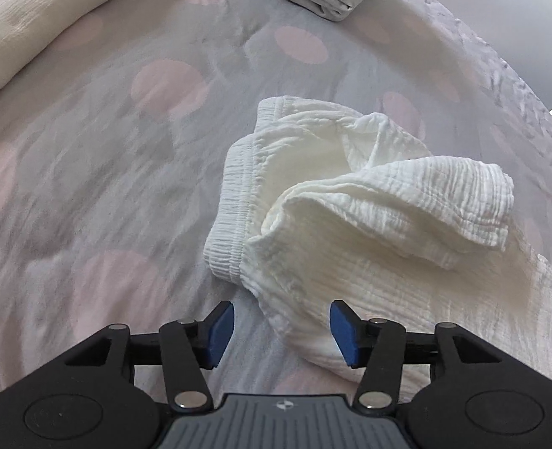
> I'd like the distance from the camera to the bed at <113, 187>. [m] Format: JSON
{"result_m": 0.205}
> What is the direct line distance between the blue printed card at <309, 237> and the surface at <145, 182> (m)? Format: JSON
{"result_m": null}
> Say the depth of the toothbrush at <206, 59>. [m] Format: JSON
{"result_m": null}
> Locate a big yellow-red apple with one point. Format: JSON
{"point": null}
